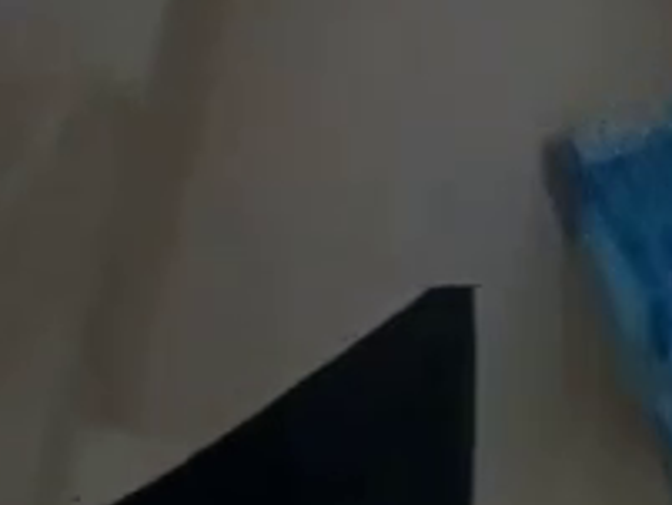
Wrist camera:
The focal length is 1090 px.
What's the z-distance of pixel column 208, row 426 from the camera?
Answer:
10.2 in
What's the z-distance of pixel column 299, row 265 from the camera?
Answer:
10.2 in
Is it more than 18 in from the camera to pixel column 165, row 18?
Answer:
Nope
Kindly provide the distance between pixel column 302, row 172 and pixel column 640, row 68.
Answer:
3.3 in
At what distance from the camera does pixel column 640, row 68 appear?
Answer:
9.8 in
